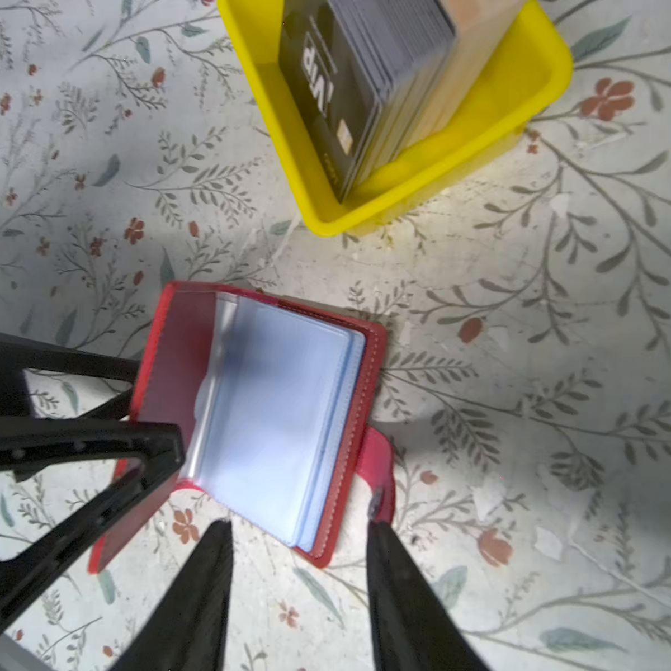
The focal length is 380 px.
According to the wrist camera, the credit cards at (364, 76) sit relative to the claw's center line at 10.3 centimeters up.
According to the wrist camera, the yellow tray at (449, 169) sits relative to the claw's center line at 7.6 centimeters up.
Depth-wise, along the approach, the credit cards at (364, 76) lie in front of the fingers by 9.2 centimeters.
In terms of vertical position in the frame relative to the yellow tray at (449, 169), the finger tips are further down.
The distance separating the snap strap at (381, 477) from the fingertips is 7.2 centimeters.
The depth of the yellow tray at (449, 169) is 12.7 centimeters.
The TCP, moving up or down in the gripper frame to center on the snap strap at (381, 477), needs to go 3.5 centimeters down.
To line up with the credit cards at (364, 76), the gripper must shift right.
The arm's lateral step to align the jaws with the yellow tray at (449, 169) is 4.8 centimeters to the right.
